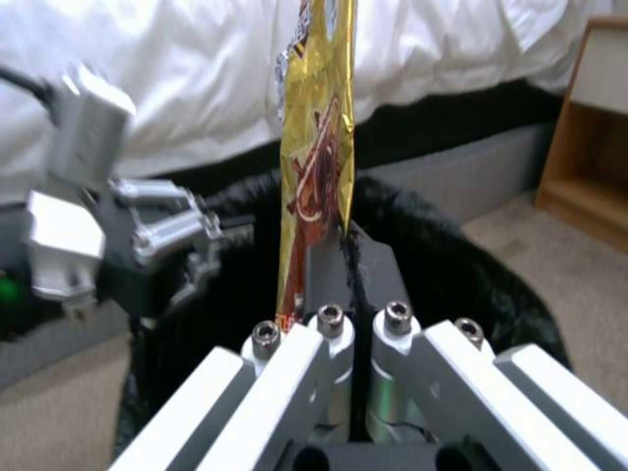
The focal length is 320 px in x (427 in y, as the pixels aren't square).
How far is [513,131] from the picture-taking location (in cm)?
104.3

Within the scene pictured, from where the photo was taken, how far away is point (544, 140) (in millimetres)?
1123

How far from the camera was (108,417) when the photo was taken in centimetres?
57.6

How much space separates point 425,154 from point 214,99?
1.936ft

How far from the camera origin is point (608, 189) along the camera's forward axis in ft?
3.375

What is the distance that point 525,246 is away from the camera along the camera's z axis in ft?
3.049

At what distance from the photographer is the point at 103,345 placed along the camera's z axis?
671 mm

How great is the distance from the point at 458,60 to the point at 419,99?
0.378 ft

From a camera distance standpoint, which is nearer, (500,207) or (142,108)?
(142,108)

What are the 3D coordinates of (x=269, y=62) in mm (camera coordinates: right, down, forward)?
(-79, -231, 565)

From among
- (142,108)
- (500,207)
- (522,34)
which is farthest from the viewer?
(500,207)

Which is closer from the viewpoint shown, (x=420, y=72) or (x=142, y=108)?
(x=142, y=108)

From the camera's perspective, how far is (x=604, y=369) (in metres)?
0.631

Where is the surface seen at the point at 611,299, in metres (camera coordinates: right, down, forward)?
(0.722, 0.116, 0.773)

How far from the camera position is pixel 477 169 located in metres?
0.970

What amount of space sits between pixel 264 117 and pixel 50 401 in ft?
1.883

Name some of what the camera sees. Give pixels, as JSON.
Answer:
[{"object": "wrapper", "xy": [318, 150]}]

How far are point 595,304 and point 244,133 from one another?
34.03 inches
